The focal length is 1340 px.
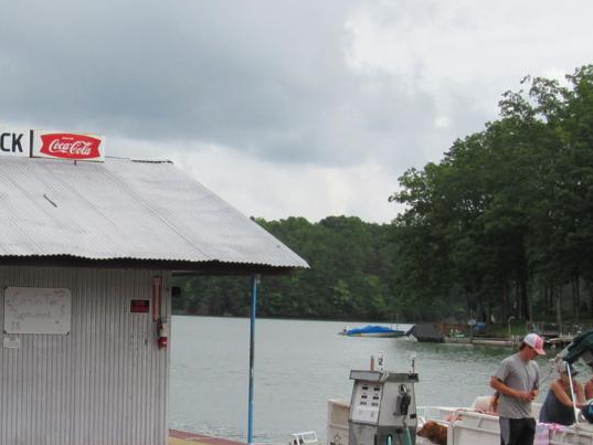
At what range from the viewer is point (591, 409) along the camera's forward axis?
48.2 ft

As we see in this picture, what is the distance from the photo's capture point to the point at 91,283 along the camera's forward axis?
16274 millimetres

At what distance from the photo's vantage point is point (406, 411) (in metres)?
13.5

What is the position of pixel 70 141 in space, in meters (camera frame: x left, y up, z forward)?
(3.26, 1.17, 19.30)

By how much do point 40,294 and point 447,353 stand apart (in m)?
64.0

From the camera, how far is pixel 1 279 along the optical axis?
15.8 meters

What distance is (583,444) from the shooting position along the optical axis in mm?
14556

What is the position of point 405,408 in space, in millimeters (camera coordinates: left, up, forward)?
(-1090, -1855, 13503)

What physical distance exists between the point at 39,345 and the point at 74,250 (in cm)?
139

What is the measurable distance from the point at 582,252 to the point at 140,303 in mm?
67689

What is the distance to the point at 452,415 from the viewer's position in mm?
16493

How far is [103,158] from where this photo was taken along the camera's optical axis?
19646 mm

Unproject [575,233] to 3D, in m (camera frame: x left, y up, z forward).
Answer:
(-16.03, -0.71, 79.81)

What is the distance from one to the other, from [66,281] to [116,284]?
63 cm

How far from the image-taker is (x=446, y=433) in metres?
16.7

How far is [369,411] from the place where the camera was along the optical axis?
540 inches
